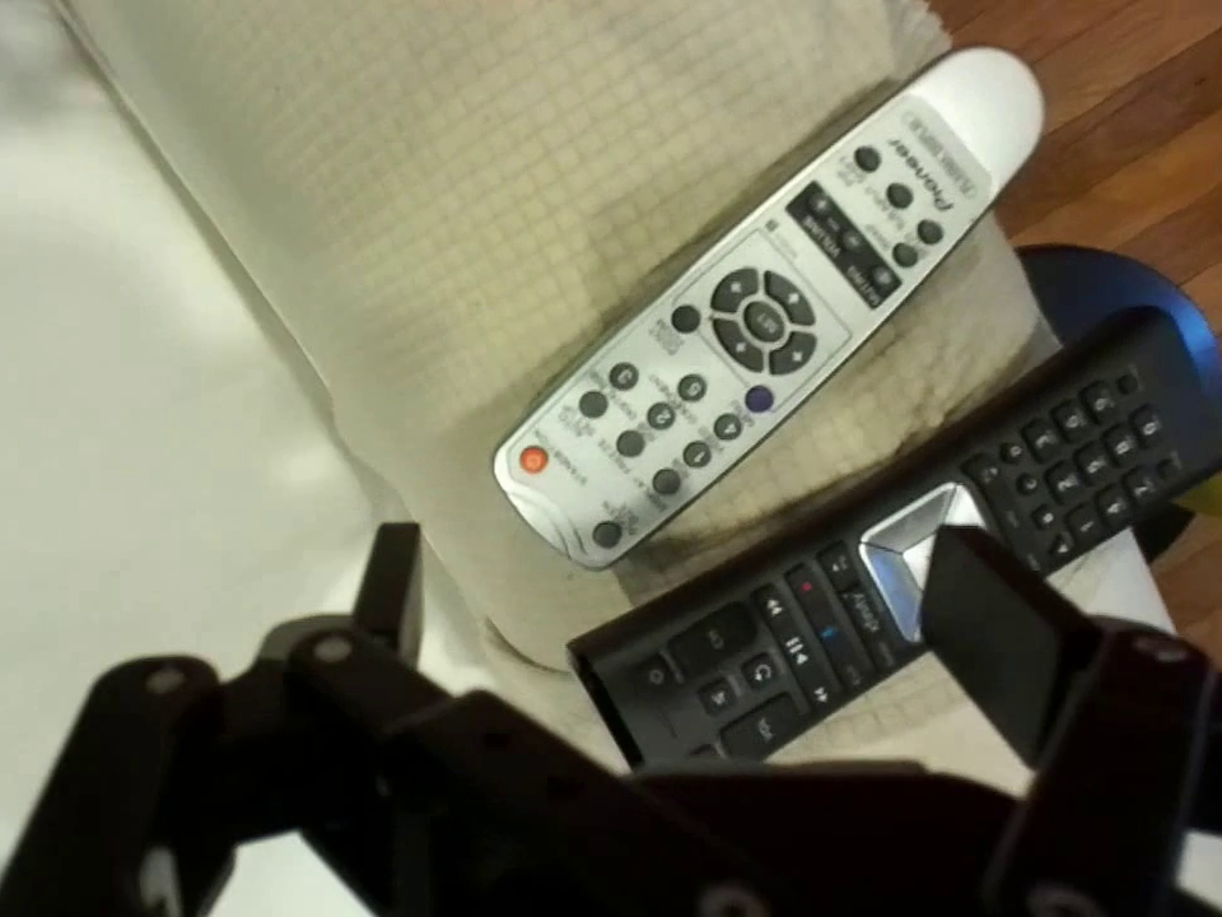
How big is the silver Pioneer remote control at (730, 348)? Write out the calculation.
Physical size: about 17.2 cm
Endpoints: (529, 524), (1035, 82)
Size in the image = sqrt((1035 - 529)^2 + (524 - 82)^2) = 672 px
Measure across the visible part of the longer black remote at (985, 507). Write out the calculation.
Physical size: about 19.1 cm
Endpoints: (612, 732), (1198, 380)
Size in the image = sqrt((1198 - 612)^2 + (732 - 380)^2) = 684 px
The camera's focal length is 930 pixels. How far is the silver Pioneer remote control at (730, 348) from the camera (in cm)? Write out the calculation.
Depth = focal length * physical size / size in the image = 930 * 17.2 / 672 = 23.8 cm
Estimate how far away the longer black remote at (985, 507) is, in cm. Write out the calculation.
Depth = focal length * physical size / size in the image = 930 * 19.1 / 684 = 26.0 cm
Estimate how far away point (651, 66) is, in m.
0.256
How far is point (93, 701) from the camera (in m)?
0.105
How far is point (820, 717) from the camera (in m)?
0.252
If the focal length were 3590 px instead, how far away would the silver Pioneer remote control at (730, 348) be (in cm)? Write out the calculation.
Depth = focal length * physical size / size in the image = 3590 * 17.2 / 672 = 91.9 cm
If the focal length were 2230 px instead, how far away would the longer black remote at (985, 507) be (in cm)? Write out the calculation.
Depth = focal length * physical size / size in the image = 2230 * 19.1 / 684 = 62.3 cm
